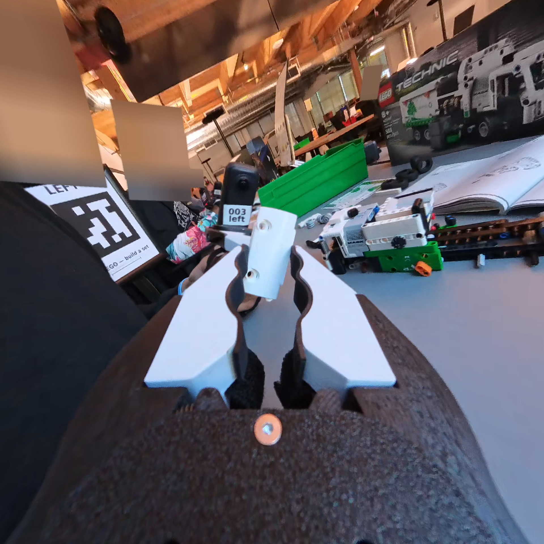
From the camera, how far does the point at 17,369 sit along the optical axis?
0.172 meters

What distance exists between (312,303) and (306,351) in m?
0.023

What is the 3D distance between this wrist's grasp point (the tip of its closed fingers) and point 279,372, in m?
0.130

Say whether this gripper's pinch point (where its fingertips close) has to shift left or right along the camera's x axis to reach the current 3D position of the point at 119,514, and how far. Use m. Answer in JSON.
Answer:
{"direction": "left", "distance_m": 0.025}

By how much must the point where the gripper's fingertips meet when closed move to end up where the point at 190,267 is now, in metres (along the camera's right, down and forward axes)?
(-0.383, -0.005, 0.920)

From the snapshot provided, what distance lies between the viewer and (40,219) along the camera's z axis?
0.843 ft

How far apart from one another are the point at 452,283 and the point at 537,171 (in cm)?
19.4

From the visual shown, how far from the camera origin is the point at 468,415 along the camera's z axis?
0.426ft

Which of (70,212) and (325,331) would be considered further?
(70,212)

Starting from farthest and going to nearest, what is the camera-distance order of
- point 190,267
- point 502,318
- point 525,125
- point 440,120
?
point 190,267 → point 440,120 → point 525,125 → point 502,318

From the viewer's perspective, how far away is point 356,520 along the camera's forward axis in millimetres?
38

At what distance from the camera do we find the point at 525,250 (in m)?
0.195

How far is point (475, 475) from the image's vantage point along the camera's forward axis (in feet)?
0.151

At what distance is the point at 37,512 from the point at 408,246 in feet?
0.888

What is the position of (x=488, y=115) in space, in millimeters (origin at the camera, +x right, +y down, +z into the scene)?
(389, -282, 410)

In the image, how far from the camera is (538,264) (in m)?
0.185

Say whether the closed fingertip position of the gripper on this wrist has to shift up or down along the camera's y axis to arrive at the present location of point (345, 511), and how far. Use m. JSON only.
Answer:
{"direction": "down", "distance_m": 0.056}

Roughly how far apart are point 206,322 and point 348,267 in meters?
0.267

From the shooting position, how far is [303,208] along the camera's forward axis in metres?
0.626

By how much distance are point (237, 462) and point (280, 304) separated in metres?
0.273

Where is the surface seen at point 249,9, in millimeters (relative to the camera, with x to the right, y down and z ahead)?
(-326, -3798, 3306)

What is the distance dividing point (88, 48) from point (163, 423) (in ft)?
15.261

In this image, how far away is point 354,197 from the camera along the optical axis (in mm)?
550

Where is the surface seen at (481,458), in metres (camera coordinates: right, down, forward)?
(0.044, 0.039, 0.048)

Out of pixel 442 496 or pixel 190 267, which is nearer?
pixel 442 496

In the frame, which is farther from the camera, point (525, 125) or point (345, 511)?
point (525, 125)

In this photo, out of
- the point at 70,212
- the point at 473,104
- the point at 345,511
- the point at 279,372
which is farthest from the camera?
the point at 70,212
